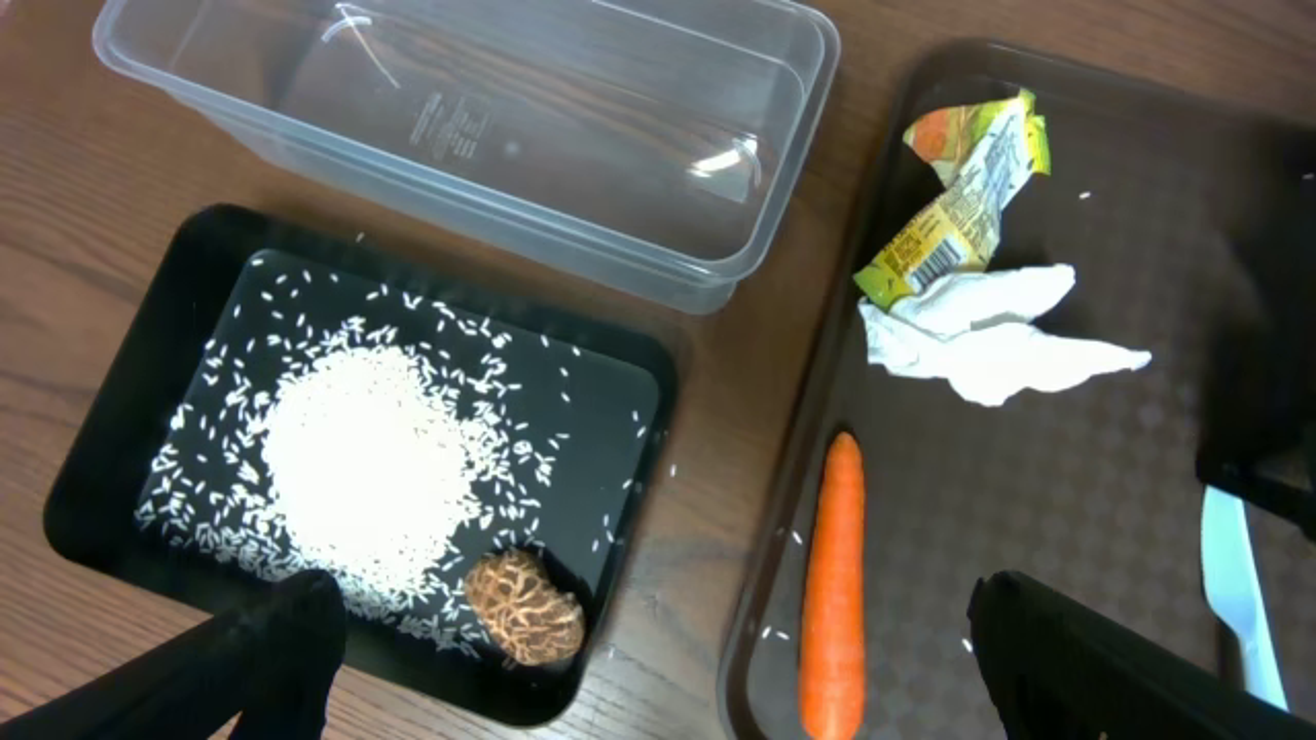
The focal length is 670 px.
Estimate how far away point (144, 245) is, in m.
0.385
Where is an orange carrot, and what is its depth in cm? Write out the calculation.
Position in the image: (833, 586)
Endpoints: (807, 585), (862, 585)
Apparent size = 862 − 807 = 55 px
Real size ≈ 2.6 cm
Depth = focal length × real size ÷ apparent size = 670 × 2.6 ÷ 55 = 31.7 cm
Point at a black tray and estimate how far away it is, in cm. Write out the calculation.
Position in the image: (1043, 486)
Endpoints: (809, 374), (1192, 477)
Apparent size = √((1192 − 809)² + (477 − 374)²) = 397 px
Real size ≈ 20.2 cm
Depth = focal length × real size ÷ apparent size = 670 × 20.2 ÷ 397 = 34.1 cm
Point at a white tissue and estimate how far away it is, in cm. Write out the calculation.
Position in the image: (957, 336)
Endpoints: (989, 274), (1017, 389)
Apparent size = √((1017 − 989)² + (389 − 274)²) = 118 px
Real size ≈ 5.9 cm
Depth = focal length × real size ÷ apparent size = 670 × 5.9 ÷ 118 = 33.5 cm
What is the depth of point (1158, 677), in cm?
6.5
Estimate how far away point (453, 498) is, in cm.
34.7
